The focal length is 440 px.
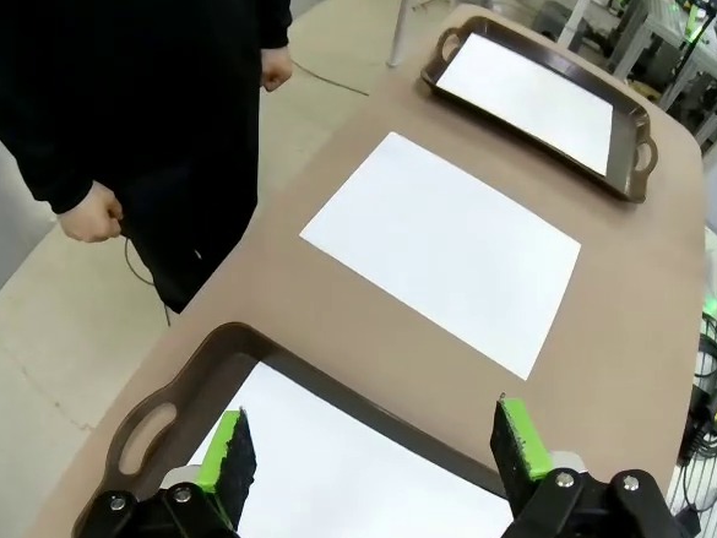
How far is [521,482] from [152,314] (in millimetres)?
1401

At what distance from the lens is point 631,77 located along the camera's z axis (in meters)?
2.088

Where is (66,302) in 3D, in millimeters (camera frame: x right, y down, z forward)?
(-993, 110, 1281)

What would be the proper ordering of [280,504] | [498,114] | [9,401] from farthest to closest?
[9,401] → [498,114] → [280,504]

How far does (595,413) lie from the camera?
0.438 metres

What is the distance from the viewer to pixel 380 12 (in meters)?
2.265

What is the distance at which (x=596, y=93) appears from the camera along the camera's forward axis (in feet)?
2.317

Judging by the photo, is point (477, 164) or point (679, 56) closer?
point (477, 164)

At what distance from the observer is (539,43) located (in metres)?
0.738

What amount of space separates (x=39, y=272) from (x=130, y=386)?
1.312 meters

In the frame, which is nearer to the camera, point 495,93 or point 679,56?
point 495,93

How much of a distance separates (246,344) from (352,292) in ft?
0.409

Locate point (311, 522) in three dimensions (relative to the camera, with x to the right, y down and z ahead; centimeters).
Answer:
(-4.1, 22.8, 35.2)

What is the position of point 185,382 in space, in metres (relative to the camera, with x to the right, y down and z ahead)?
(-0.160, 0.106, 0.380)

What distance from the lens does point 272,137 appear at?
5.611 feet

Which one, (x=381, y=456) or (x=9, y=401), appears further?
(x=9, y=401)

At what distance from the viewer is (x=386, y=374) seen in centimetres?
43.2

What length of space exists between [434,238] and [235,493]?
0.433m

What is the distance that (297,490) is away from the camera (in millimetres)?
364

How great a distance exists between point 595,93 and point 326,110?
51.10 inches

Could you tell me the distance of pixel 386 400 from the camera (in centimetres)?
42.0

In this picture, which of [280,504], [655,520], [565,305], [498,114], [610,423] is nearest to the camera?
[655,520]

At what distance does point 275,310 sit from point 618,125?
67.2cm
